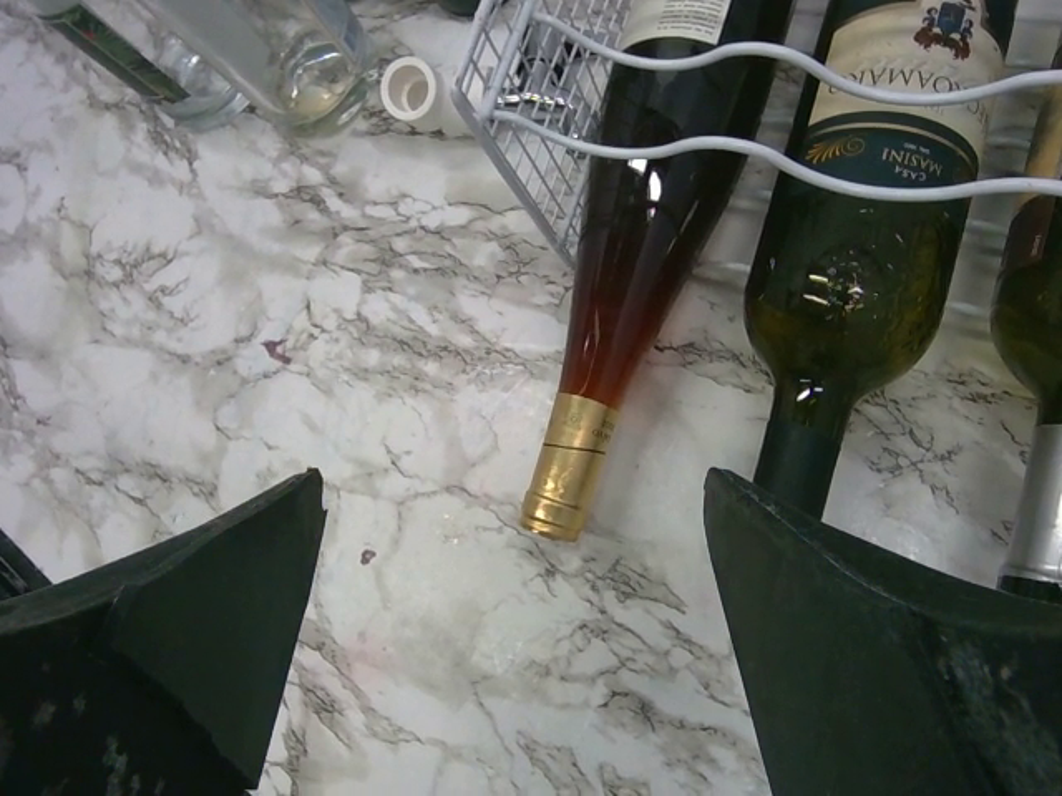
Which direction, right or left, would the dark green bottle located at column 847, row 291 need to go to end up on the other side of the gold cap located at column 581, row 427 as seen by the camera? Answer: left
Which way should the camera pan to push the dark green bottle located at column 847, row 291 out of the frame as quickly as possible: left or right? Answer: left
